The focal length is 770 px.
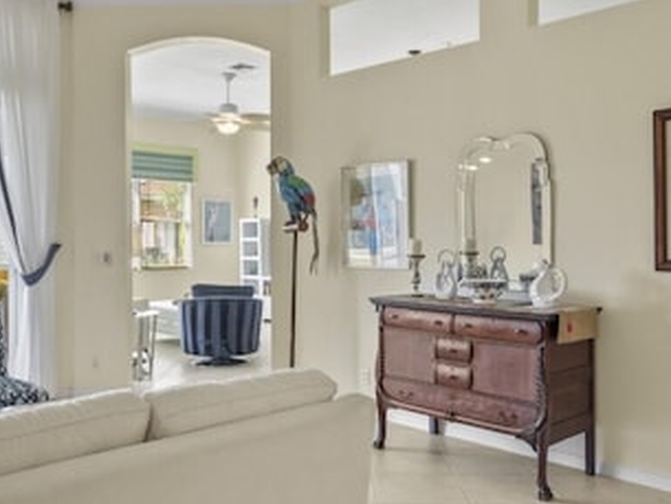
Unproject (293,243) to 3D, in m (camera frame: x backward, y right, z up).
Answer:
(-5.86, -0.32, 0.06)

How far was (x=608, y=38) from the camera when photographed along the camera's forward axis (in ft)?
13.6

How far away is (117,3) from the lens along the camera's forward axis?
5.92 metres

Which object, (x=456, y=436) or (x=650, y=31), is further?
(x=456, y=436)

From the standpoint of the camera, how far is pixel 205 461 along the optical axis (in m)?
1.84

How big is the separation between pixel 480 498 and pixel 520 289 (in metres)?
1.28

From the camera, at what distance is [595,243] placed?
417 cm

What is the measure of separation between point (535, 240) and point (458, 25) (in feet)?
8.04

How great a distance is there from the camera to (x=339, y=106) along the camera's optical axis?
5590 millimetres

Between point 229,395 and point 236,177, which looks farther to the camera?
point 236,177

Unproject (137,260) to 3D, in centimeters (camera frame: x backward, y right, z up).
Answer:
(-1018, -261, -13)

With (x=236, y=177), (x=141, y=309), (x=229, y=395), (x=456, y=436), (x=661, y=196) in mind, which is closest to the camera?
(x=229, y=395)

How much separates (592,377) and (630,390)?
7.7 inches

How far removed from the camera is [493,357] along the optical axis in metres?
3.96

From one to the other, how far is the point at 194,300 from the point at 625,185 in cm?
494

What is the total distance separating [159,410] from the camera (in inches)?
73.8

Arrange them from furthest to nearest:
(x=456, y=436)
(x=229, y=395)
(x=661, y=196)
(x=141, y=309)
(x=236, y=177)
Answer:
(x=236, y=177)
(x=141, y=309)
(x=456, y=436)
(x=661, y=196)
(x=229, y=395)

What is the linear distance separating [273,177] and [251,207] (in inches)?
215

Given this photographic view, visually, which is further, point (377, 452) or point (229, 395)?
point (377, 452)

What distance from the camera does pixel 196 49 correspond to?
7.25 metres

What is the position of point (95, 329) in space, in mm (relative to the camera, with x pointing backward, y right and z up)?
(-5816, -1822, -590)

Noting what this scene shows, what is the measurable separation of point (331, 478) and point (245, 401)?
37 cm

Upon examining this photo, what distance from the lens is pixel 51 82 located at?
5711 millimetres
